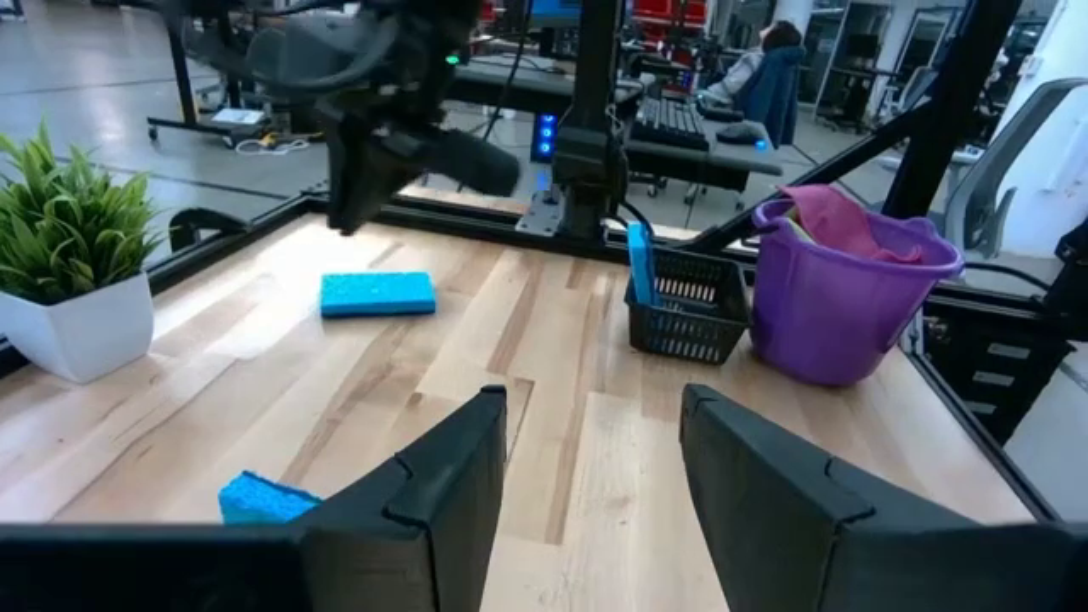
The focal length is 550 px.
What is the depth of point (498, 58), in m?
1.299
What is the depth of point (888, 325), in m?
0.447
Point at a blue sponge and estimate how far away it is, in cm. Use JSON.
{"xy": [376, 291], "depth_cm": 52.4}
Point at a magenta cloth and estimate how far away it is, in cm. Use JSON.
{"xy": [833, 218], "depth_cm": 51.0}
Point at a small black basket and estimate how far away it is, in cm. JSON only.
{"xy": [689, 328], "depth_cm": 48.8}
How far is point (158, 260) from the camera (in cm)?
52.6
